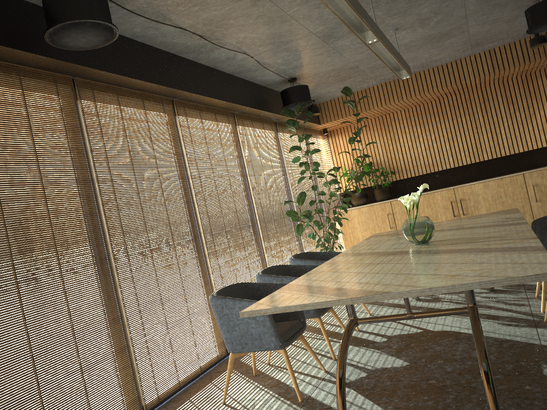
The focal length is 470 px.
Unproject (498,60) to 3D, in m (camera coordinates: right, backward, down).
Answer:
(3.90, -8.21, -2.50)

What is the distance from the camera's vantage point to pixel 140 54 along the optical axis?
4750mm

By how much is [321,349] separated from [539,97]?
7.01m

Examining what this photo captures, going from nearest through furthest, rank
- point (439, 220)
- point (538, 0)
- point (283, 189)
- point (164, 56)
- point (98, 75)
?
point (98, 75) < point (164, 56) < point (538, 0) < point (283, 189) < point (439, 220)

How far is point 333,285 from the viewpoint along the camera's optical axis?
3.24 m

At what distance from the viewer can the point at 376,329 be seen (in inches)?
208

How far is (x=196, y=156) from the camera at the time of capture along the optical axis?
574 centimetres

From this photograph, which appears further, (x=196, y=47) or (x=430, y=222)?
(x=196, y=47)

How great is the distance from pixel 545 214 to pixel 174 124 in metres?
6.88

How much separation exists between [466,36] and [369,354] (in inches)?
204

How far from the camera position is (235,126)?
22.4ft

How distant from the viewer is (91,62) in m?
4.10

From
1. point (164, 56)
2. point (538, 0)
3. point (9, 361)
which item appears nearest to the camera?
point (9, 361)

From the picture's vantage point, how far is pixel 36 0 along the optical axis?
11.9 ft

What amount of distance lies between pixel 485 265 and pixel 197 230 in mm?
3378

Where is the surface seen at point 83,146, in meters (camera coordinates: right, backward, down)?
(-1.66, -4.15, -0.51)

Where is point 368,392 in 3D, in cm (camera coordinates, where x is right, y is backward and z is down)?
(73, -365, 144)

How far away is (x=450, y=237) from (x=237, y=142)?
3.42m

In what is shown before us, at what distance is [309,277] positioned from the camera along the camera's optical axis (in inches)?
153

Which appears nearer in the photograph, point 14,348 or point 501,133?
point 14,348

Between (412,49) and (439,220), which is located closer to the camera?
(412,49)

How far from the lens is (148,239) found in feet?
15.3

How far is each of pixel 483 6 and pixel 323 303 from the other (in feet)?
16.6
